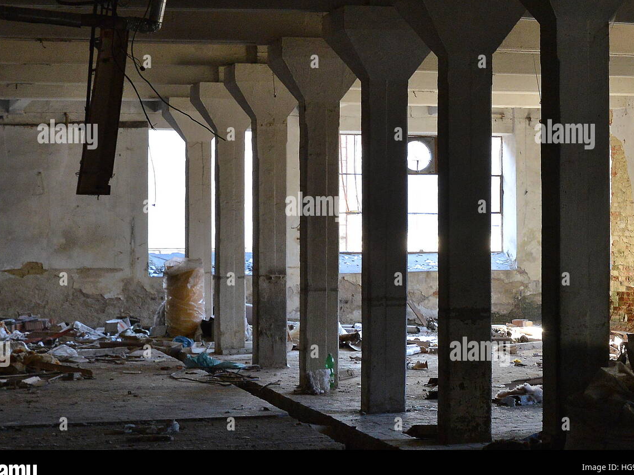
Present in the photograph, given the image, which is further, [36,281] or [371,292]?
[36,281]

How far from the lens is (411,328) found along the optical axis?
17452 mm

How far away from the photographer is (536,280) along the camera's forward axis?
20.0 m

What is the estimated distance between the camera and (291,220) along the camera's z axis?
1843 centimetres

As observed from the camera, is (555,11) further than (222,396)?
No

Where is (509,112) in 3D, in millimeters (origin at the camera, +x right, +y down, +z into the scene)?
(4558, -2957, 19775)

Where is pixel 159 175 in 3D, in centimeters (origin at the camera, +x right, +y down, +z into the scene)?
(-359, -141, 1905)

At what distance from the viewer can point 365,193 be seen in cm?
837

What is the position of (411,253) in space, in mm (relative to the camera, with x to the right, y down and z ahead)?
(2214, 374, 19647)

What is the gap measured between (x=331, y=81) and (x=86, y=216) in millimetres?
9169

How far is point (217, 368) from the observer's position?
12.0 metres

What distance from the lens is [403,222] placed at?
8.41 m

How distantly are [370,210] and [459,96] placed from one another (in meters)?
1.81

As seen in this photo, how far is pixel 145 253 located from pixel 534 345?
837 centimetres

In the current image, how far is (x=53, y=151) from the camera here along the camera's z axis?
17557 millimetres

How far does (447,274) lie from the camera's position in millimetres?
6949

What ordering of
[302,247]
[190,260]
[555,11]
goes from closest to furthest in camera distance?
[555,11], [302,247], [190,260]

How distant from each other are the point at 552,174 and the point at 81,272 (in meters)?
13.6

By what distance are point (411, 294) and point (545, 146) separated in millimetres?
13557

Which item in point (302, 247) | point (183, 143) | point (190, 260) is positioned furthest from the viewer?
point (183, 143)

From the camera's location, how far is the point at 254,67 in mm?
12001

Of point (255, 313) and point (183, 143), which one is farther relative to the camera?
point (183, 143)
